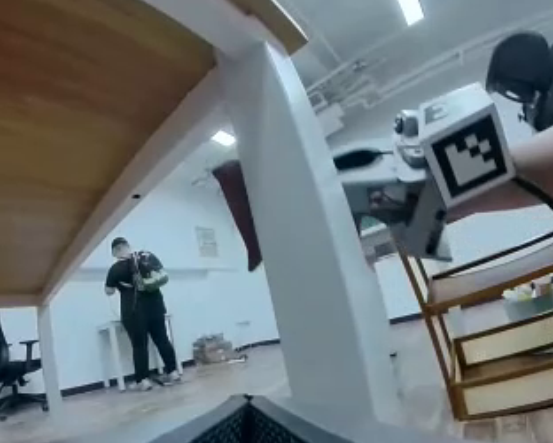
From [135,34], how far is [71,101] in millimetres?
99

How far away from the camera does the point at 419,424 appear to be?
0.688 m

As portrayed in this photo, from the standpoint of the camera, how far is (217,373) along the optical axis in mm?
2446

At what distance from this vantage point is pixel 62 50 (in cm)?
17.2

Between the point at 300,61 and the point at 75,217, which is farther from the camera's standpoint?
the point at 300,61

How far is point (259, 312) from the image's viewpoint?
14.443 ft

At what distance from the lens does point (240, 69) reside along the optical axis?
202 millimetres

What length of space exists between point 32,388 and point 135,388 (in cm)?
109.8

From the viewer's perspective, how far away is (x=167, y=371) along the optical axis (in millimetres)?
2354

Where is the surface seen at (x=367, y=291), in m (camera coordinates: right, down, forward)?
(0.055, 0.040, 0.152)

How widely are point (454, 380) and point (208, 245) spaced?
417.2 cm

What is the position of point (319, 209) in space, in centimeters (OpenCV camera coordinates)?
(2.4, -0.7, 14.8)

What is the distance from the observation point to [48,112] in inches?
8.55

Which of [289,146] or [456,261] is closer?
[289,146]

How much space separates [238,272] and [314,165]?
482.7 centimetres

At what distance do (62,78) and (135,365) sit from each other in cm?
272.2

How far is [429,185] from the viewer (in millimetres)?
205

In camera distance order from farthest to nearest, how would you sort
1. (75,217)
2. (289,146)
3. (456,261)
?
1. (456,261)
2. (75,217)
3. (289,146)

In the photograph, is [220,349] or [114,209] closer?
[114,209]

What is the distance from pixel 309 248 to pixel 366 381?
76 millimetres

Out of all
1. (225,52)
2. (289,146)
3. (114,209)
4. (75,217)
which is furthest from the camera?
(75,217)

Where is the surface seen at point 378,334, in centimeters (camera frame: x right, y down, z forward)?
(6.0, 6.3, 14.2)

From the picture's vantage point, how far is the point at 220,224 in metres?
4.927
